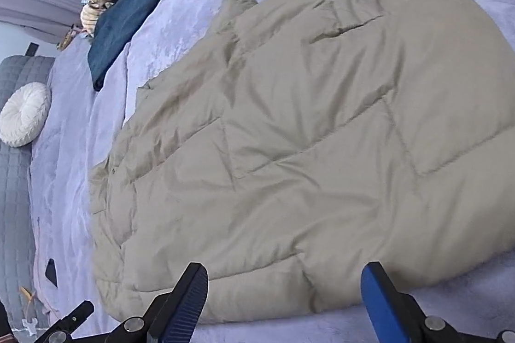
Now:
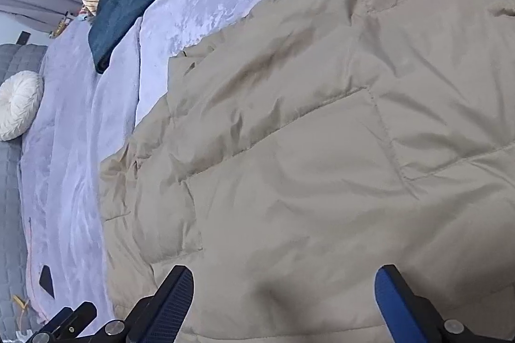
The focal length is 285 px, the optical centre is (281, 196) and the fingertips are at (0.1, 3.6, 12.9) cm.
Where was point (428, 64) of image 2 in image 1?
[254, 95]
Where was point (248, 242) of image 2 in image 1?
[156, 221]
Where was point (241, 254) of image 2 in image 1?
[152, 230]
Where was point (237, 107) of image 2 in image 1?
[159, 132]
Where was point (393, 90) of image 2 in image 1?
[230, 118]
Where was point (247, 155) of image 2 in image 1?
[162, 165]
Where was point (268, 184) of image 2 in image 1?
[166, 183]
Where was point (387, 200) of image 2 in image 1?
[220, 193]
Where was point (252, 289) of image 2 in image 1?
[157, 252]
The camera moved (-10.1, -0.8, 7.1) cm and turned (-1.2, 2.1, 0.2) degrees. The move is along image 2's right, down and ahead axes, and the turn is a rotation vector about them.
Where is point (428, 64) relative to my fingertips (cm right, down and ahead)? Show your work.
Match in image 1: (254, 95)
Lens distortion: too large to triangulate
Depth by eye ≈ 12.1 cm
Right of the camera ≈ 7.5 cm
Down from the camera ≈ -6.8 cm
Offset = (right, down, depth) − fingertips = (7.5, -6.8, 12.1) − (0.1, 3.6, 12.9) = (7.4, -10.4, -0.8) cm
Would closing now pinch that exact spot? no
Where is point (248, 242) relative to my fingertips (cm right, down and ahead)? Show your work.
Match in image 1: (156, 221)
Lens distortion: too large to triangulate
Depth by eye ≈ 16.4 cm
Right of the camera = (x − centre x) × depth / focal length = (248 − 281) × 16.4 / 285 = -1.9 cm
Down from the camera = (y − centre y) × depth / focal length = (242 − 196) × 16.4 / 285 = 2.6 cm
Offset = (right, down, depth) − fingertips = (-1.9, 2.6, 16.4) − (0.1, 3.6, 12.9) = (-2.0, -1.0, 3.5) cm
Would closing now pinch that exact spot? no
